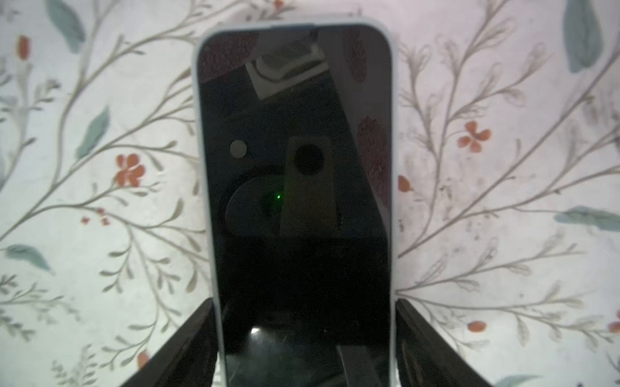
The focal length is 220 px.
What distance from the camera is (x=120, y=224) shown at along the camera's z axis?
10.6cm

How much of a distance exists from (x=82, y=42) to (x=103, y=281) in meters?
0.107

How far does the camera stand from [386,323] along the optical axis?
0.298ft

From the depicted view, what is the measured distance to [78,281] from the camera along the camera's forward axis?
111mm

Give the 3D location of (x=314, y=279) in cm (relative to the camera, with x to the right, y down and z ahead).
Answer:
(0.2, 3.5, 9.0)

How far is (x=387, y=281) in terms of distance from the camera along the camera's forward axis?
0.089m

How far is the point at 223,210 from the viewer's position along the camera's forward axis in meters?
0.089

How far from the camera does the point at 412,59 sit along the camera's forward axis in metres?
0.087

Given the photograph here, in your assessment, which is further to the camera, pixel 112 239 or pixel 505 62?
pixel 112 239

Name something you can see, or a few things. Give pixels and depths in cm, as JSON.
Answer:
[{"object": "phone", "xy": [302, 201], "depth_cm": 8.7}]

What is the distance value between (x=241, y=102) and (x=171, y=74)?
0.039 m

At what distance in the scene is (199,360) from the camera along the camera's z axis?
0.077 m

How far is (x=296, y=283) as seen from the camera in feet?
0.295

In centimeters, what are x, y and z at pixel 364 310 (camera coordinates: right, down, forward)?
(2.3, 4.8, 9.0)

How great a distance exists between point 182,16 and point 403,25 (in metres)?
0.092

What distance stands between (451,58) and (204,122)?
0.333 feet

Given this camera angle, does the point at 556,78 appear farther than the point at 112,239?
No
